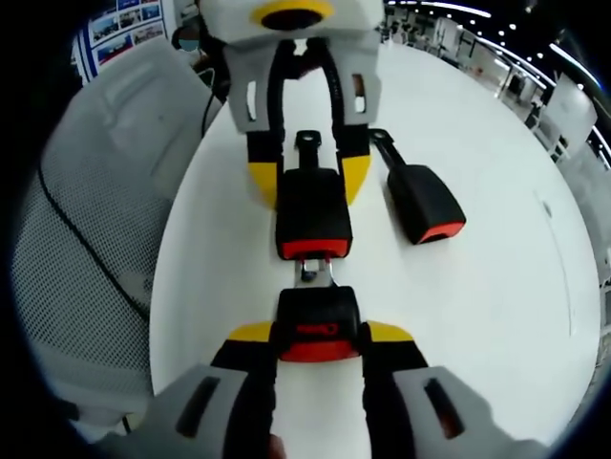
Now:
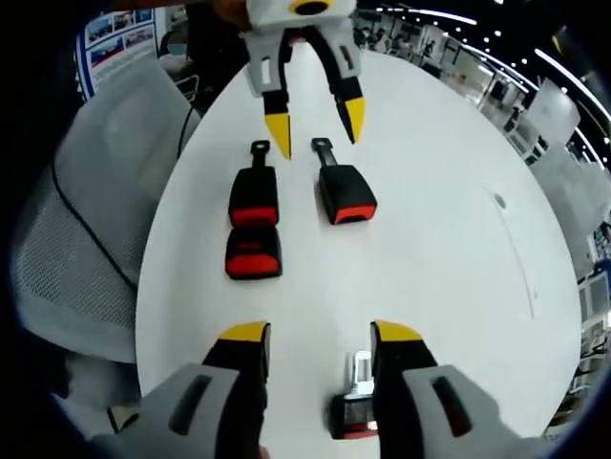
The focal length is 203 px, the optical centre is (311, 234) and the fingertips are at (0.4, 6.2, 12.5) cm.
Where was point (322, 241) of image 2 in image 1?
[403, 265]
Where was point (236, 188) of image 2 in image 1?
[284, 203]
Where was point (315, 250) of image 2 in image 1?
[398, 277]
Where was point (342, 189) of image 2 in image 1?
[428, 201]
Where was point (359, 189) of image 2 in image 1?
[446, 202]
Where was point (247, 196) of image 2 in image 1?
[303, 219]
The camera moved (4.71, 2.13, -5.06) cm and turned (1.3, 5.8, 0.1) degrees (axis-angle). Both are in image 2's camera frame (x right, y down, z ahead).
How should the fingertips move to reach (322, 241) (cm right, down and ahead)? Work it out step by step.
In image 1: (403, 265)
Lens distortion: too large to triangulate
Estimated depth: about 20.3 cm
Right of the camera = (x - centre x) * depth / focal length = (322 - 311) * 20.3 / 203 = 1.1 cm
Down from the camera = (y - centre y) * depth / focal length = (241 - 234) * 20.3 / 203 = 0.7 cm
From the fingertips = (right, down, depth) - fingertips = (1.1, 0.7, 20.3) - (0.4, 6.2, 12.5) = (0.7, -5.5, 7.8) cm
Between the fingers? no
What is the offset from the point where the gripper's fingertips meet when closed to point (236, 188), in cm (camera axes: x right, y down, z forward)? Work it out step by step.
In image 1: (284, 203)
Lens distortion: too large to triangulate
Estimated depth: about 18.5 cm
Right of the camera: about -7.4 cm
Down from the camera: about -4.5 cm
From the fingertips = (right, down, depth) - fingertips = (-7.4, -4.5, 18.5) - (0.4, 6.2, 12.5) = (-7.8, -10.7, 6.0) cm
Between the fingers? no
